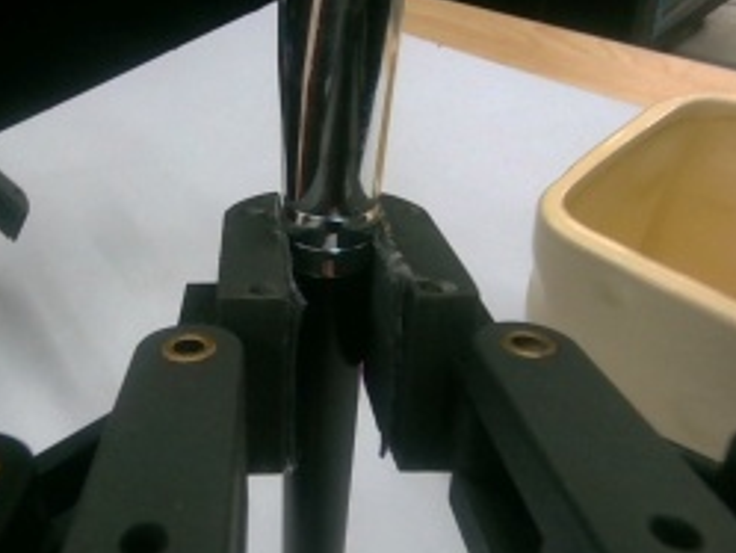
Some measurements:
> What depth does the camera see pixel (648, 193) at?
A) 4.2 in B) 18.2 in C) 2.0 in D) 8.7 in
D)
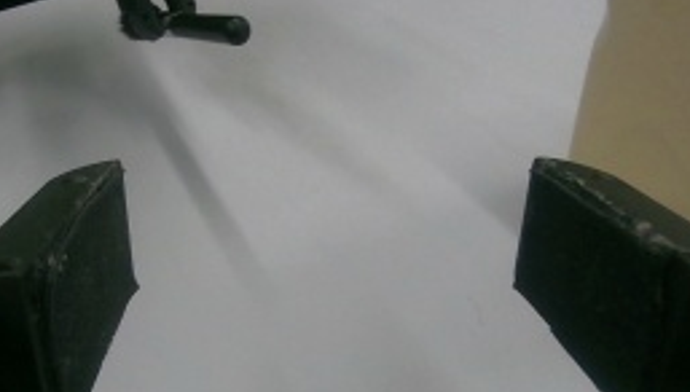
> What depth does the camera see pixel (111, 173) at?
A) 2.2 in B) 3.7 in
B)
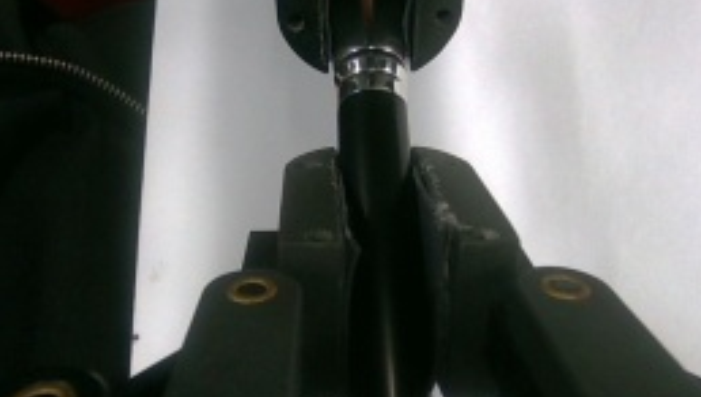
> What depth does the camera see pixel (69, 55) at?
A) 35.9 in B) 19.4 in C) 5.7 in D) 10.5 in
D)
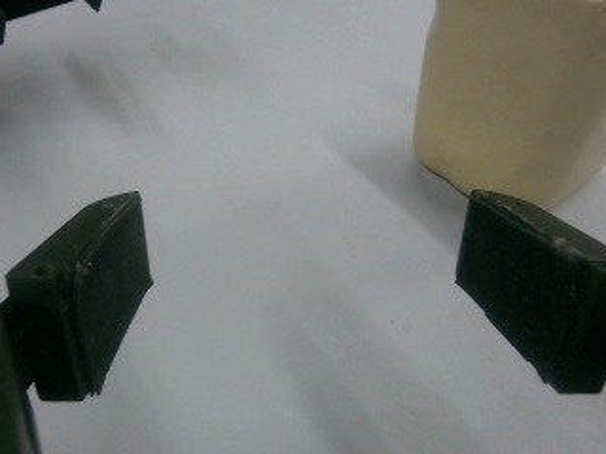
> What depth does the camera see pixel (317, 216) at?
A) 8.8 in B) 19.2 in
A)
